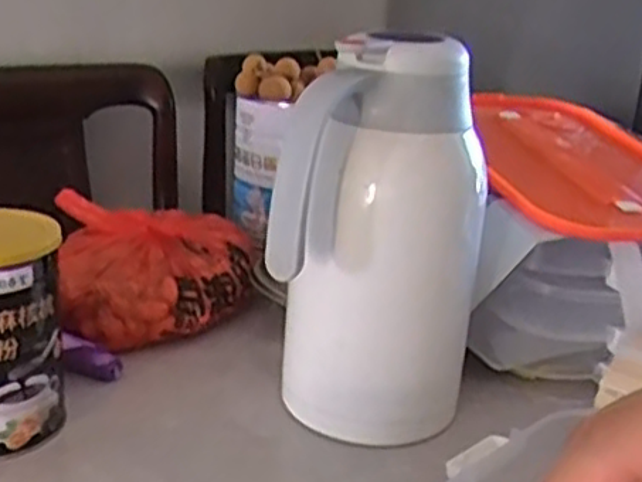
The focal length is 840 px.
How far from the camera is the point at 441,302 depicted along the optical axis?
57.4cm

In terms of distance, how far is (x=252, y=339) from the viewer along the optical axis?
0.722 meters

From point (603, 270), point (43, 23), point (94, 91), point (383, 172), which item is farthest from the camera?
point (43, 23)

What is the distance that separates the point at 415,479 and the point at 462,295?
135mm

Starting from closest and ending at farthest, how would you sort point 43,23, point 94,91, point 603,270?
point 603,270
point 94,91
point 43,23

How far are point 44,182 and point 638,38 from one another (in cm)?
95.1

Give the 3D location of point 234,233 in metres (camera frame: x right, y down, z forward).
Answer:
(-0.082, -0.007, 0.798)

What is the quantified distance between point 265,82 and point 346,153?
0.323 m

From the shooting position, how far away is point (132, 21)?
1.500 meters

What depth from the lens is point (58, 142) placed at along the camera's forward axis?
1.146 m

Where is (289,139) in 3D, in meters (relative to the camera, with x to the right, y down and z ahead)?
(-0.018, -0.060, 0.498)

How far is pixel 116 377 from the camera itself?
0.656m

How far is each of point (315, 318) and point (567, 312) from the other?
222 millimetres

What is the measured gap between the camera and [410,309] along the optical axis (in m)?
0.553

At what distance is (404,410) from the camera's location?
0.563 metres

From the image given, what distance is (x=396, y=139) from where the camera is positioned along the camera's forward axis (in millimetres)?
534

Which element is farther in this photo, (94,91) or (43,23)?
(43,23)

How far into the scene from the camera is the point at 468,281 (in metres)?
0.594

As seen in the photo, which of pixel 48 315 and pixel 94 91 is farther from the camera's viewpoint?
pixel 94 91

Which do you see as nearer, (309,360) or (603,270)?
(309,360)

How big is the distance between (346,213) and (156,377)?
0.225 metres

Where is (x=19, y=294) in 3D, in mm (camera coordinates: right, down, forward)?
(-191, 34, 532)

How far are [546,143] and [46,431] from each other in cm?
53.0
